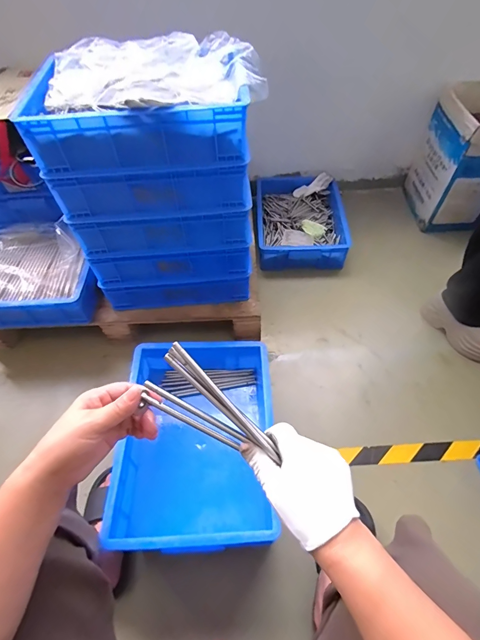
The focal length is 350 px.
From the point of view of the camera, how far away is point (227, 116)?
61.6 cm

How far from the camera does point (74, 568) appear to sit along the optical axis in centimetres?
39.8

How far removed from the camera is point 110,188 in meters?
0.708

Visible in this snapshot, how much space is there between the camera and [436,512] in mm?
910

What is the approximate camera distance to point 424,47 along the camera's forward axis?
1241 mm

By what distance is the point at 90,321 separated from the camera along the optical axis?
1005 millimetres

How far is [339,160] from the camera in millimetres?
1468

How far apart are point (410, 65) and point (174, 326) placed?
1.246m

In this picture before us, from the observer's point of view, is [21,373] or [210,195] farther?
[21,373]

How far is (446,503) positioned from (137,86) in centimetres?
116.8

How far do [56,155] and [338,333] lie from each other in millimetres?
881

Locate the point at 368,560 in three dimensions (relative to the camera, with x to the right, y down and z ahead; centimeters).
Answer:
(10.8, 20.3, 29.5)

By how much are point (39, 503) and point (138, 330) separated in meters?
0.756

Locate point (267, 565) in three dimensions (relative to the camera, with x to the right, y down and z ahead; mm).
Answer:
(56, 507, 721)

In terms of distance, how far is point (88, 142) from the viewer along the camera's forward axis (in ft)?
2.106

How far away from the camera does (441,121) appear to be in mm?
1184

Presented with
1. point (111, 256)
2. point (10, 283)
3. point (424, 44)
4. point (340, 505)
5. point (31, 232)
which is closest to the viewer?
point (340, 505)

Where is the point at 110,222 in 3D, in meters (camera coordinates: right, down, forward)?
(-0.286, -0.215, 0.772)

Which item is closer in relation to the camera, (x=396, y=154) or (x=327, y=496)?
(x=327, y=496)

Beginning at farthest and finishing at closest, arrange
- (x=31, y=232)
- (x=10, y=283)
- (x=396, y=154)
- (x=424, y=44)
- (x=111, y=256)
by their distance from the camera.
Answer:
1. (x=396, y=154)
2. (x=424, y=44)
3. (x=31, y=232)
4. (x=10, y=283)
5. (x=111, y=256)

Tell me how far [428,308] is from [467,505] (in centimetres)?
53.8

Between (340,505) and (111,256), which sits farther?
(111,256)

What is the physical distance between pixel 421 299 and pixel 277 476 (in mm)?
946
